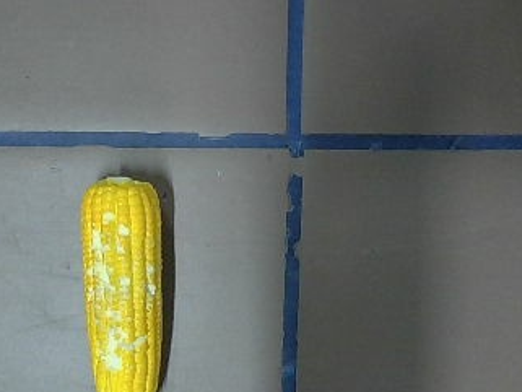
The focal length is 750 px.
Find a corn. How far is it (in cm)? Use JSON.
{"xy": [122, 205], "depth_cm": 46.7}
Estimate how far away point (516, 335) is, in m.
0.51
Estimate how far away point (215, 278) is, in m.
0.51
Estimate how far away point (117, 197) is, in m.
0.47
